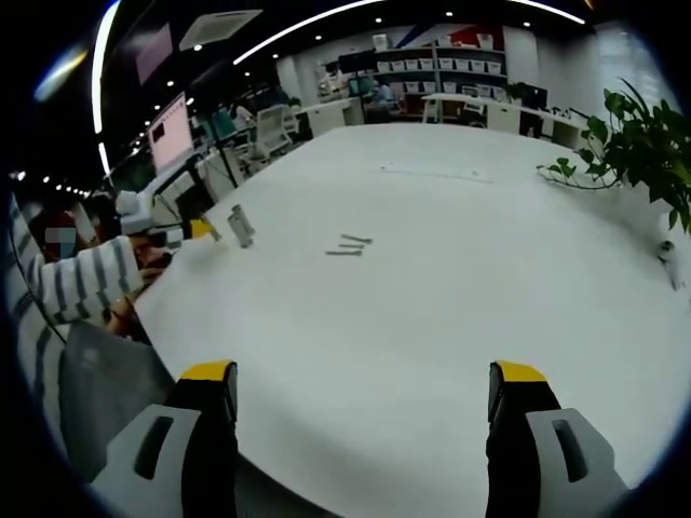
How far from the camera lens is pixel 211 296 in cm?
31.1

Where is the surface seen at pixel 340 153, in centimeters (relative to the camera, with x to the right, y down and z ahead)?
(-5.1, -35.5, 67.6)

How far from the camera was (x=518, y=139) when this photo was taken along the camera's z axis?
64.0 centimetres

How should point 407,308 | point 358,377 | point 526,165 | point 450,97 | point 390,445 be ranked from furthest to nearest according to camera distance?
1. point 450,97
2. point 526,165
3. point 407,308
4. point 358,377
5. point 390,445

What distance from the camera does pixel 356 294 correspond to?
0.267m

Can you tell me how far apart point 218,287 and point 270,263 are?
99 millimetres

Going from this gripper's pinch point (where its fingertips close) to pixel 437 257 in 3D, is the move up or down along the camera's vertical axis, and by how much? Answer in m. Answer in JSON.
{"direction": "up", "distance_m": 0.071}

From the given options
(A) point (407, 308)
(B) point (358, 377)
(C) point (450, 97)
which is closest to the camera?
(B) point (358, 377)

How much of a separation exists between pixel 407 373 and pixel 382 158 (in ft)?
1.824

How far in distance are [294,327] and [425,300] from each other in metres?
0.151

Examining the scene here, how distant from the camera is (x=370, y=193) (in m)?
0.435

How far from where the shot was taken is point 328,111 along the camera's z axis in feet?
9.426

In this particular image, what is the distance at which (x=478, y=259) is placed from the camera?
0.267 meters

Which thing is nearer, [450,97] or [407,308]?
[407,308]

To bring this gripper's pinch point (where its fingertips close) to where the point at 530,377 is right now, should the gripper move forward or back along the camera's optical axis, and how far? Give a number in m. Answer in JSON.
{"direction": "back", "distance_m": 0.073}

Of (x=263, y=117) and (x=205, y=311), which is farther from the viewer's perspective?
(x=263, y=117)

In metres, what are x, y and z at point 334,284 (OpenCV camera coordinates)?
(-0.028, 0.025, 0.284)

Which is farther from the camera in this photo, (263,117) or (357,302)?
(263,117)

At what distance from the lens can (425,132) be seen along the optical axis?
0.751m

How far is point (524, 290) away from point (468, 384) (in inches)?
5.32

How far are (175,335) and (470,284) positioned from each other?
0.425 meters

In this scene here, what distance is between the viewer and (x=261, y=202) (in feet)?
1.700

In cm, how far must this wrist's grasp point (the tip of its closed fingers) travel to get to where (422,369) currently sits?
9.1

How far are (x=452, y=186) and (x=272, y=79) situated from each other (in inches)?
266.84

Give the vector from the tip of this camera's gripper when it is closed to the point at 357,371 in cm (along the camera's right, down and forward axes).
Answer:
(-0.3, 3.9, 7.3)

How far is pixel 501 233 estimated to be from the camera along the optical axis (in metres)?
0.292

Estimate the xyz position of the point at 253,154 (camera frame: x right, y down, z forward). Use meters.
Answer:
(-1.150, -1.220, 2.161)
